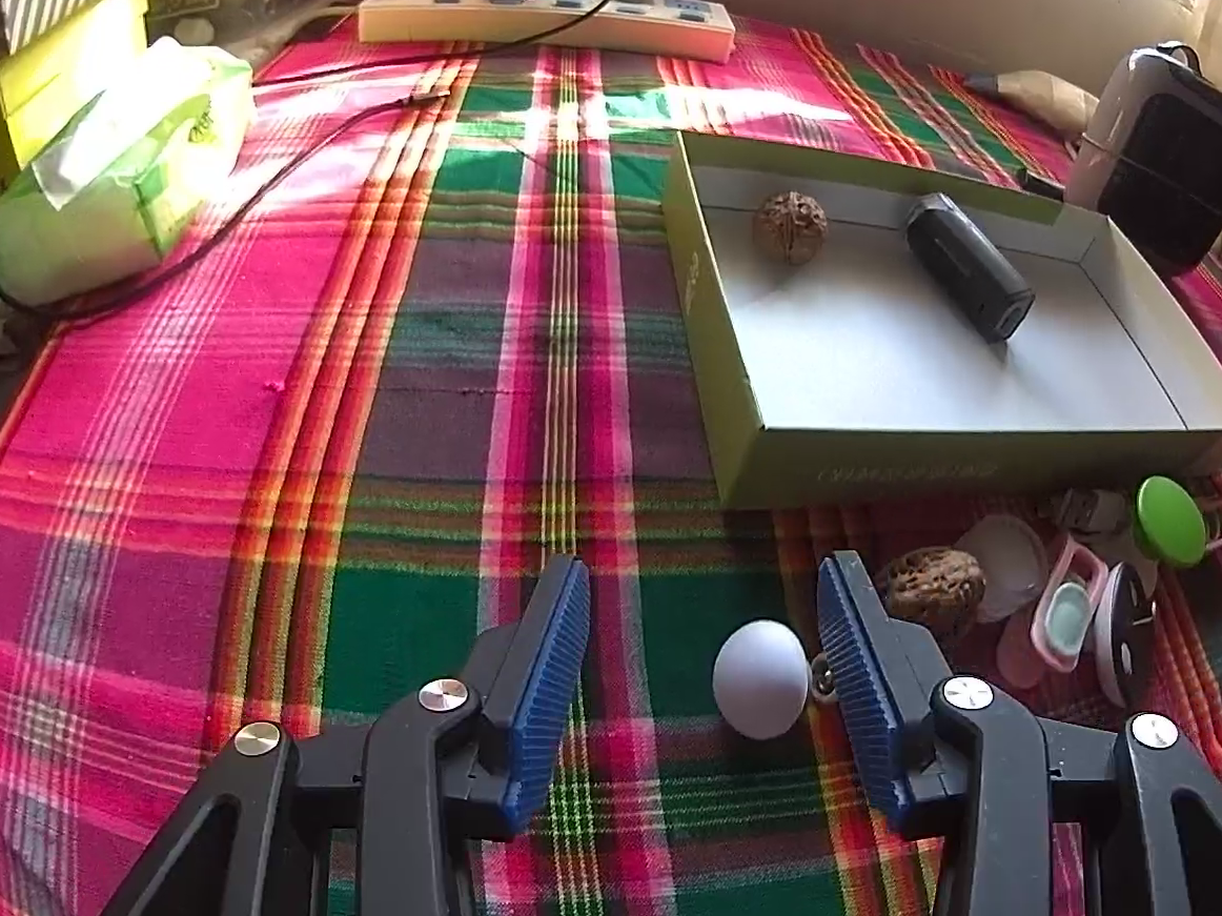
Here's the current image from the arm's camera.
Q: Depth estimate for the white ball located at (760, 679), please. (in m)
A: 0.122 metres
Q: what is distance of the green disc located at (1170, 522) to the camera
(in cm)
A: 16.3 centimetres
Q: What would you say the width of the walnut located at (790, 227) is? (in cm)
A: 2.7 centimetres
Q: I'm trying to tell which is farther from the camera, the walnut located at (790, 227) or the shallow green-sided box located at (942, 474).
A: the walnut
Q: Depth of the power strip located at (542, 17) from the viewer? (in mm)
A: 352 millimetres
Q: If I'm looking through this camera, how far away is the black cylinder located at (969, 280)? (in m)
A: 0.239 metres
